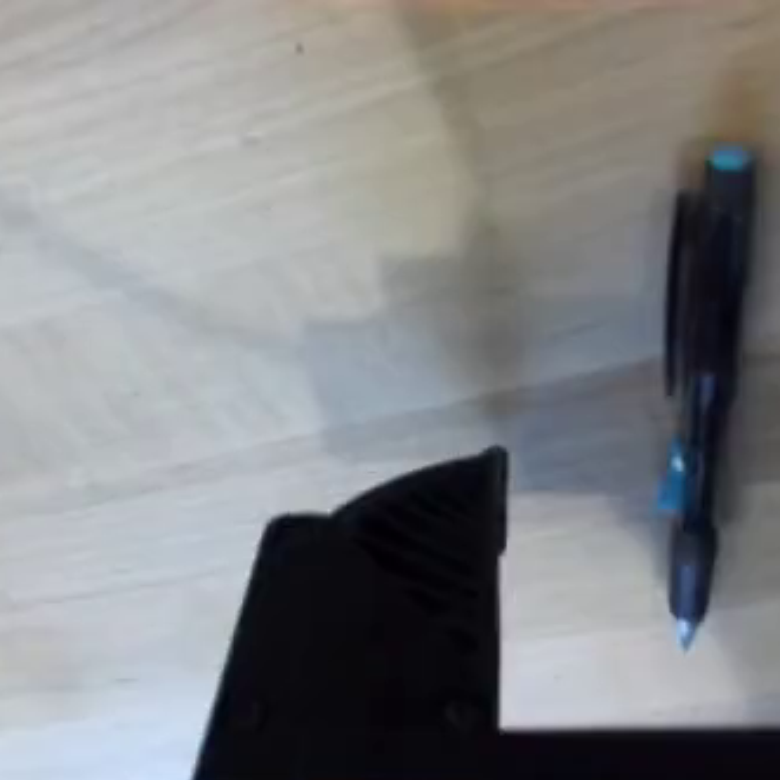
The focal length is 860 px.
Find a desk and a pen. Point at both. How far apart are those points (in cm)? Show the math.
Desk: at (48, 283), depth ~ 19.2 cm
Pen: at (703, 390), depth ~ 19.9 cm
Offset in the image plane ~ 15.0 cm
Depth offset = 19.9 - 19.2 = 0.7 cm
Straight-line distance = sqrt(offset in the image plane**2 + depth offset**2) = sqrt(15.0**2 + 0.7**2) = 15.0 cm
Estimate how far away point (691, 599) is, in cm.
23.5
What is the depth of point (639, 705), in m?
0.274
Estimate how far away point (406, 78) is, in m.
0.166
